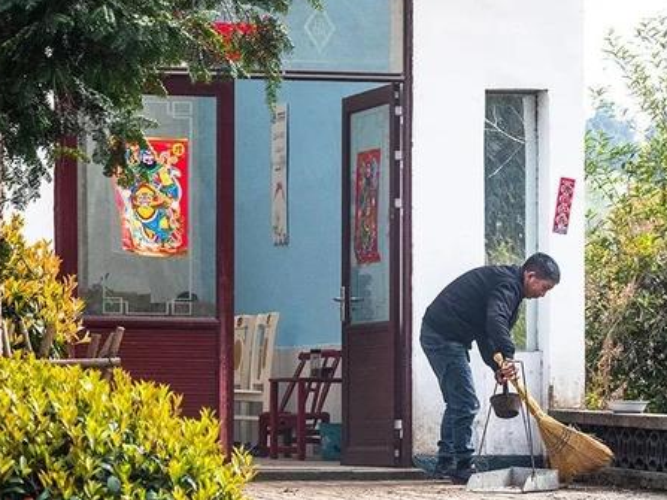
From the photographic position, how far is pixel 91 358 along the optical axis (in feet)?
33.1

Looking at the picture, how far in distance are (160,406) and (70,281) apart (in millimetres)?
4430

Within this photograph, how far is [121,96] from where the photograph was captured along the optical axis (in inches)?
310

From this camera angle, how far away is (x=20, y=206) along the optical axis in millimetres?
8886

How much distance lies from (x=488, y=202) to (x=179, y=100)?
2601 mm

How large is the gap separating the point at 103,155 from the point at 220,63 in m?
0.57

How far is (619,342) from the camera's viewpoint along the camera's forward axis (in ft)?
56.0

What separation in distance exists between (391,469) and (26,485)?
971 centimetres

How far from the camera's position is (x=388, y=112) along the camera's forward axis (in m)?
16.0

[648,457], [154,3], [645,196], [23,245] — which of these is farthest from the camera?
[645,196]

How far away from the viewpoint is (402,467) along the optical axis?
1565 cm

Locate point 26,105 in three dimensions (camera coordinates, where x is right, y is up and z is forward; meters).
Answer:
(-1.08, 0.51, 7.63)

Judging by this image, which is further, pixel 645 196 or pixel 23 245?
pixel 645 196

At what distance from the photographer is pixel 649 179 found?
18.1 m

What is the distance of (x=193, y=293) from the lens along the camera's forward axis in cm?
1539

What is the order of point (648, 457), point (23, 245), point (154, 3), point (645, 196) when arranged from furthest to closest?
point (645, 196) → point (648, 457) → point (23, 245) → point (154, 3)

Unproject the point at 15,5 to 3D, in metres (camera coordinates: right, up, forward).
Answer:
(-1.08, 0.83, 7.35)

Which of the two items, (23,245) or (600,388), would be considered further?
(600,388)

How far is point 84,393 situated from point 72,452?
0.43m

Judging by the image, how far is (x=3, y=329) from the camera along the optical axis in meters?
8.93

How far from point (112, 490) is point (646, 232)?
12356 millimetres

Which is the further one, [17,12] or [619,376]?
[619,376]

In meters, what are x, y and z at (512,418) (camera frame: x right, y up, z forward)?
(1.31, -1.23, 15.89)
